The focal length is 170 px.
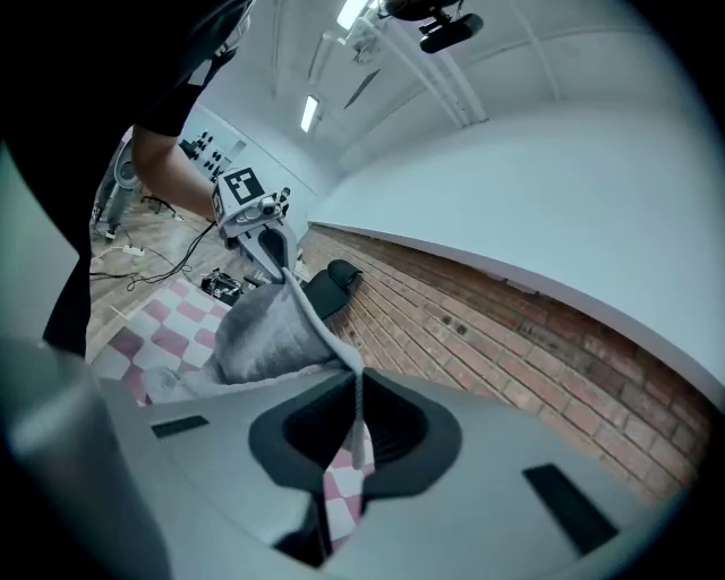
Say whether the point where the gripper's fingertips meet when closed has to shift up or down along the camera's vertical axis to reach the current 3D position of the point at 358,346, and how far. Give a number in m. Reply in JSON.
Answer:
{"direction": "down", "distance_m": 0.256}

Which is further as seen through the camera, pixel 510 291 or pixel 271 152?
pixel 271 152

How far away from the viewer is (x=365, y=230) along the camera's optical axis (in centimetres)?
128.6

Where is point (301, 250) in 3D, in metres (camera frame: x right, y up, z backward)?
(-1.105, 0.645, -2.933)

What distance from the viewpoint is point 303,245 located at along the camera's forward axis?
11.048 feet

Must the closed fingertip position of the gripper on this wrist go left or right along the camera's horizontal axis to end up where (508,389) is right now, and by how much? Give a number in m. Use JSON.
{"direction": "right", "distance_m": 0.418}

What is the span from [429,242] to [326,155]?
4323mm

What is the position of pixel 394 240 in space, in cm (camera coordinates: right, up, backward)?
(18.8, 27.9, -100.3)

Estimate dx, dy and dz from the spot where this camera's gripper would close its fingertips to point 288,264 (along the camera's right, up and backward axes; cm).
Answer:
(-11.9, 9.0, -16.5)

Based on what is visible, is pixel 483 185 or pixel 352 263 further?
pixel 352 263

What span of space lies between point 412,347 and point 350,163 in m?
4.149

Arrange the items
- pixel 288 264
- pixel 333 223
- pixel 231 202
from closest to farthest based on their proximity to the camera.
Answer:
pixel 231 202 → pixel 288 264 → pixel 333 223

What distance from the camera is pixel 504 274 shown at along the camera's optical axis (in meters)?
0.469

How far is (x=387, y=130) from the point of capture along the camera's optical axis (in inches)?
78.26

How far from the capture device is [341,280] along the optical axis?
3.633 feet

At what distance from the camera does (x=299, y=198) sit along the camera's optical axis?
12.323ft

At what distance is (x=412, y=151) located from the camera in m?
1.528

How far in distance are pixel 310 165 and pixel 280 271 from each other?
454.8cm

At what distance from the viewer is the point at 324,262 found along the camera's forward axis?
1.884 metres

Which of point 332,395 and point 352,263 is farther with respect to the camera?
point 352,263

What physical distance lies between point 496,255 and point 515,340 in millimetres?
270

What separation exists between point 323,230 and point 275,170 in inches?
91.97

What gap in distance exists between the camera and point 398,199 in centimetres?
112.6

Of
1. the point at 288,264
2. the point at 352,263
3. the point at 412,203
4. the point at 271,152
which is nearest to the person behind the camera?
the point at 288,264

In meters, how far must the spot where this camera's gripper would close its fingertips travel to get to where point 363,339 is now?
0.790

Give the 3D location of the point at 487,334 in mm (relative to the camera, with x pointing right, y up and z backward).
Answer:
(408, -158, -480)

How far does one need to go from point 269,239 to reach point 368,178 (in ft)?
7.582
